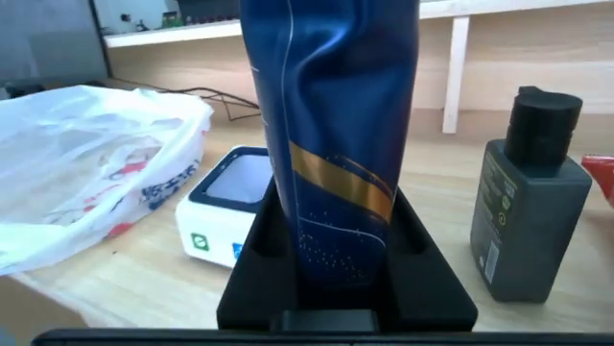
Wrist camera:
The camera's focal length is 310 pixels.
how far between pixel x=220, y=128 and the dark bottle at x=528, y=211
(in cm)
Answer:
53.1 centimeters
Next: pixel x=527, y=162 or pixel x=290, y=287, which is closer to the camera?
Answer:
pixel x=290, y=287
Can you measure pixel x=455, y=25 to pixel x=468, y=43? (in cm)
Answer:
8.2 centimeters
